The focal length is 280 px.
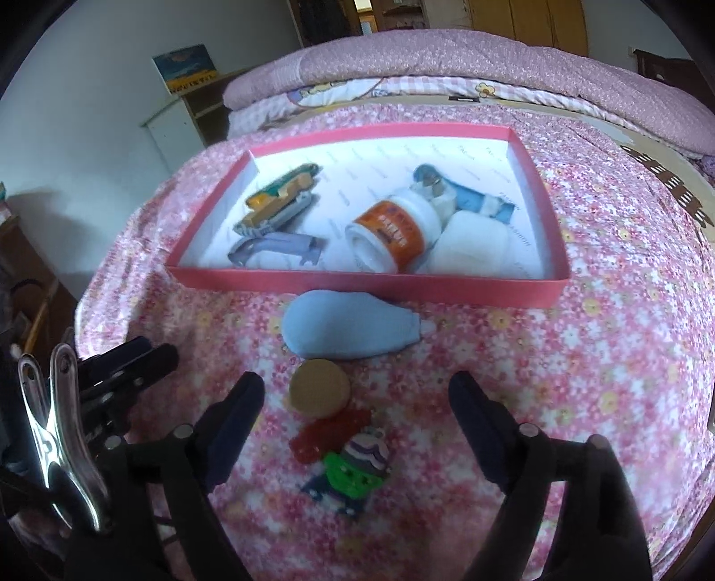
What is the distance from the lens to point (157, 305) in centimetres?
20.5

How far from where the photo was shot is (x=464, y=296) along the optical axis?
0.14 metres

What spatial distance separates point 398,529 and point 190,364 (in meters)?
0.17

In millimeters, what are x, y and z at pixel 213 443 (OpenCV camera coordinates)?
(-42, 42, 65)

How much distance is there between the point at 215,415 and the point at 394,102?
0.69m

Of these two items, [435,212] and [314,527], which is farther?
[435,212]

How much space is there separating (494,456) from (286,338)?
0.12 meters

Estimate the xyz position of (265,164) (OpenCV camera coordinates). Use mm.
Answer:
(-106, -157, 277)

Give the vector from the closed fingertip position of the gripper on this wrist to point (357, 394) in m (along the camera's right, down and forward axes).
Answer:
(-0.001, 0.012, 0.008)

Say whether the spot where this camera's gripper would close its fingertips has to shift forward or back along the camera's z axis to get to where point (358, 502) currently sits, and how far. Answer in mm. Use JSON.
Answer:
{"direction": "back", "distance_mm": 27}

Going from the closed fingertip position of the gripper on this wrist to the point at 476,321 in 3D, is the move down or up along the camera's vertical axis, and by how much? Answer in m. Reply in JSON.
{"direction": "up", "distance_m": 0.025}

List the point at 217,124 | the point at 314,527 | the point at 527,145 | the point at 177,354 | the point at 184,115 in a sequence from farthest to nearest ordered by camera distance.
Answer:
the point at 217,124
the point at 184,115
the point at 527,145
the point at 177,354
the point at 314,527

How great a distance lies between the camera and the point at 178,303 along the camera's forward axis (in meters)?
0.21

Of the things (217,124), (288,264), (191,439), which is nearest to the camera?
(191,439)

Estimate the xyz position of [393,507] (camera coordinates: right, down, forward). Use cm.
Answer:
(1.7, 9.9, 10.3)

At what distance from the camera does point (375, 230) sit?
13.6 centimetres

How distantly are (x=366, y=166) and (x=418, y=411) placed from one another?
21.4 centimetres

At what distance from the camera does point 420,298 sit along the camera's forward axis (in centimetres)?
15.1

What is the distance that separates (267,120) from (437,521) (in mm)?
891

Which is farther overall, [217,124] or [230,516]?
[217,124]

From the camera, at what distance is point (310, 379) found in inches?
5.28

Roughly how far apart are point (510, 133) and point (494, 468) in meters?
0.26

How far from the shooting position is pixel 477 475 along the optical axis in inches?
4.05

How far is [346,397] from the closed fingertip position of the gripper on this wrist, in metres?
0.01

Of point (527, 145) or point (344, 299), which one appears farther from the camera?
point (527, 145)

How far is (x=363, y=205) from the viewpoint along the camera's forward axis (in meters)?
0.21

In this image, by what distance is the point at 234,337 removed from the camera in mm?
173
